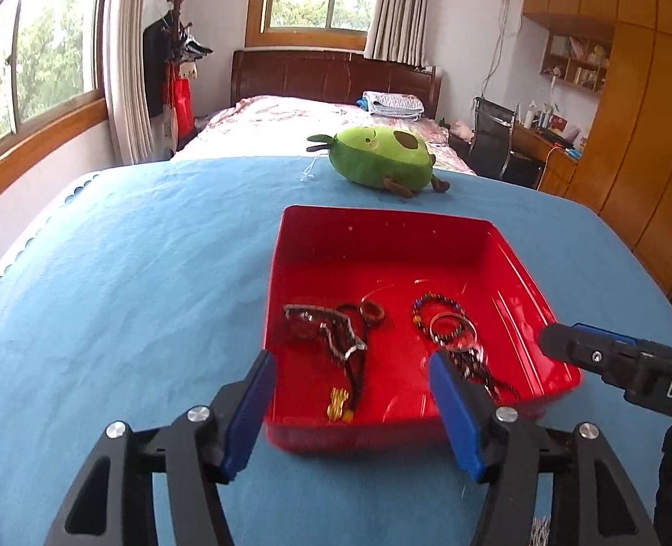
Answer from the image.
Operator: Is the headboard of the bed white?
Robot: No, the headboard of the bed is dark brown.
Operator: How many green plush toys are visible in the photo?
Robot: One plush toy
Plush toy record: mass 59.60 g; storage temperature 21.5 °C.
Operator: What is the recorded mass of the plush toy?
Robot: The recorded mass of the plush toy is 59.60 g.
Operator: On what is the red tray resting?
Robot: On a blue cloth
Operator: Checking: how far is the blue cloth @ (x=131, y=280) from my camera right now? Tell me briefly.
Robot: Estimated at 300 mm.
